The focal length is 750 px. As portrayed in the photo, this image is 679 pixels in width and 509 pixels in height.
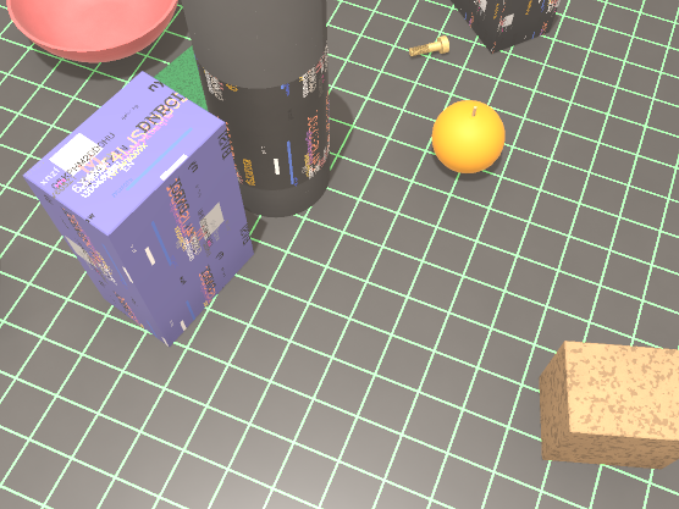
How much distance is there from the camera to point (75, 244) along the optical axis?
0.48m

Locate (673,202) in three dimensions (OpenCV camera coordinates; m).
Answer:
(0.278, -0.044, 0.614)

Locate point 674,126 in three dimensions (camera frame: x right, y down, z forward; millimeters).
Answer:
(296, -113, 652)

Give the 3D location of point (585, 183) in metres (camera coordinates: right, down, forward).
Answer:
(0.207, -0.060, 0.623)

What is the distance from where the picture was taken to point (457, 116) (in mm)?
590

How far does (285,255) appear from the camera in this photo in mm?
591

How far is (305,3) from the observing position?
0.43 metres

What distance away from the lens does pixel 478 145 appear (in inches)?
23.03

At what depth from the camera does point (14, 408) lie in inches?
20.99

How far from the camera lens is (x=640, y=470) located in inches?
20.05

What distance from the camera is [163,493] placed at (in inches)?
19.86

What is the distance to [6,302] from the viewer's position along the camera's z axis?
57.3 cm

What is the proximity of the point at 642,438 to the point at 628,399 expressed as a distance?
25 millimetres

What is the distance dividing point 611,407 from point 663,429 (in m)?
0.03

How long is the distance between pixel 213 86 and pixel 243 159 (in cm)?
7.1
